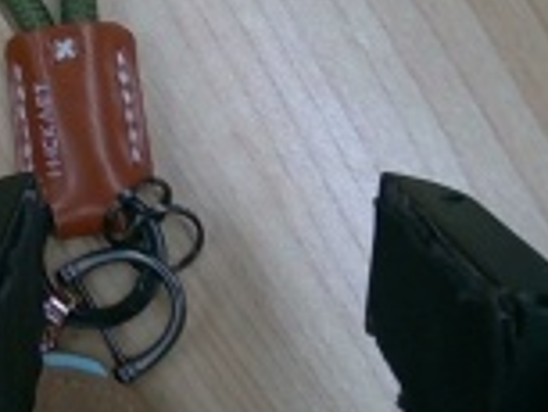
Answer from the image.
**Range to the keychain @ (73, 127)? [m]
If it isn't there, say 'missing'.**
The estimated depth of the keychain @ (73, 127) from the camera is 0.141 meters.

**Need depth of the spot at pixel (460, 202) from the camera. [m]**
From where the picture was taken, the spot at pixel (460, 202) is about 0.096 meters away.

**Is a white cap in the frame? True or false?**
false

